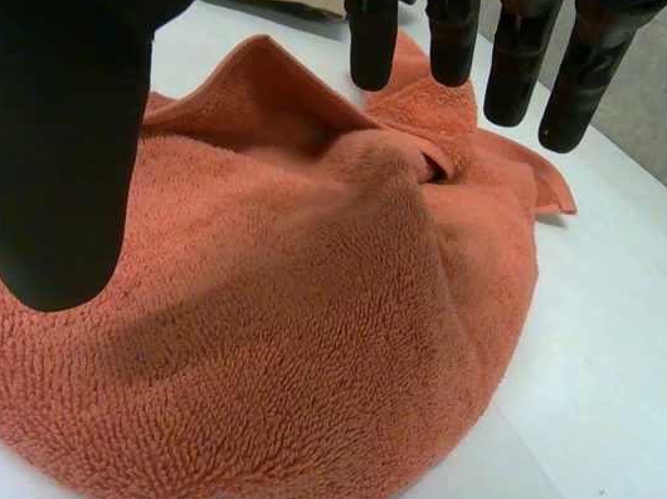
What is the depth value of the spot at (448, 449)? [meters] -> 0.187 meters.
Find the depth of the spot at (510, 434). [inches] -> 8.4 inches.
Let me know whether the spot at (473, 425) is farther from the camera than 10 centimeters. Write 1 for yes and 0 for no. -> 1
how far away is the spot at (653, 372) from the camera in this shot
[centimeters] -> 29.4 centimeters.
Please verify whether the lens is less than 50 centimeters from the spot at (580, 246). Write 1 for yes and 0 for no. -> 1
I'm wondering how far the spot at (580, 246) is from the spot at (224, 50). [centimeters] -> 31.2 centimeters.
